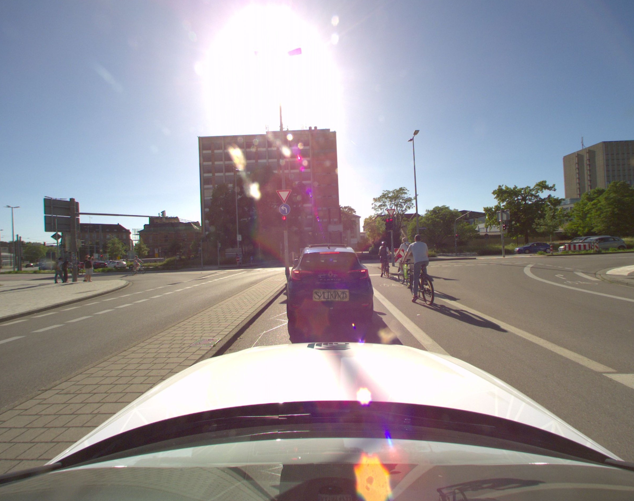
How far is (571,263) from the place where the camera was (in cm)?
1378

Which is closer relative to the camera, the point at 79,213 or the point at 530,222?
the point at 79,213

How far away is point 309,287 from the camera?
500 cm

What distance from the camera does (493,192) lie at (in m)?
46.6

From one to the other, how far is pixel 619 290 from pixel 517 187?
45496 mm

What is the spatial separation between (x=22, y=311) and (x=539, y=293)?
15344 millimetres

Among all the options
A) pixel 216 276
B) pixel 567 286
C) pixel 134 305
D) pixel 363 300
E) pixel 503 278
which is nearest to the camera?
pixel 363 300

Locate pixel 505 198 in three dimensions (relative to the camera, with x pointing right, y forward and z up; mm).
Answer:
(34302, 45503, 9321)

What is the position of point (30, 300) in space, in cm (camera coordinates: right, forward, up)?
(-1138, 1060, -195)

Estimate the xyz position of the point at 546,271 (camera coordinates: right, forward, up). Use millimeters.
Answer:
(11100, 12116, -985)

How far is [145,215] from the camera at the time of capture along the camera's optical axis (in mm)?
25343

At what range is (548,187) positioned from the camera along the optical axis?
4172 cm

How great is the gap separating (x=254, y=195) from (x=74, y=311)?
147ft

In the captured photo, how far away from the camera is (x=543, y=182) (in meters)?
42.4

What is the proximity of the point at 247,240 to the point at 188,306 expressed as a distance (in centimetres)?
4594

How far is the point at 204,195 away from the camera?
80.2 metres

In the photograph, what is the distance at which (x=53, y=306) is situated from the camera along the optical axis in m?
8.69

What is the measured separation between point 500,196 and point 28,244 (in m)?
95.7

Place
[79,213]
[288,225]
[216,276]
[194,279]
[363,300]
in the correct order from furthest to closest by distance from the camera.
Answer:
[288,225] → [79,213] → [216,276] → [194,279] → [363,300]

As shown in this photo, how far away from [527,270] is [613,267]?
136 inches

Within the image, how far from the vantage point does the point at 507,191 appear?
44.0 meters

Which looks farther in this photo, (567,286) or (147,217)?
(147,217)

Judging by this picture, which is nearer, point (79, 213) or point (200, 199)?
point (79, 213)
